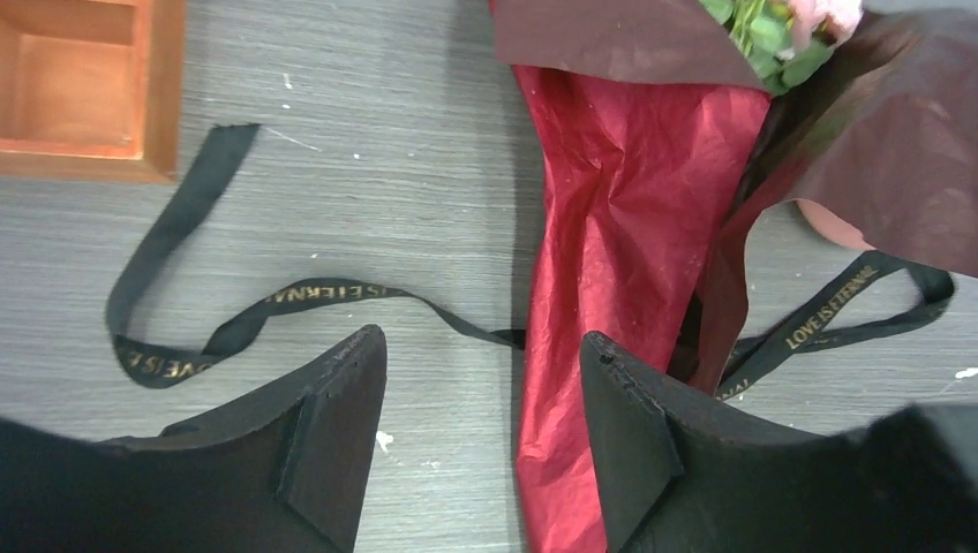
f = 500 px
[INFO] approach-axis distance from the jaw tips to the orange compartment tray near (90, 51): 21.9cm
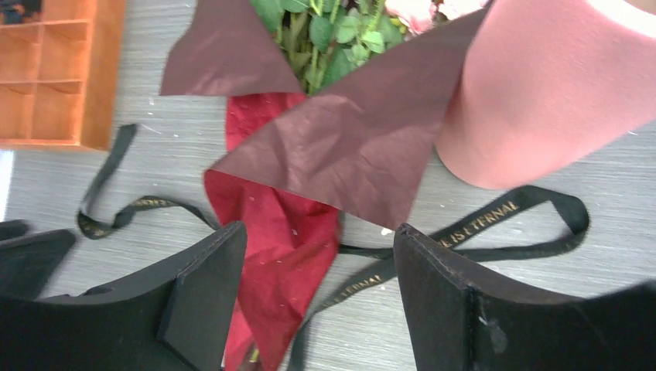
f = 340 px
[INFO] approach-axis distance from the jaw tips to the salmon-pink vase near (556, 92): 4.1cm
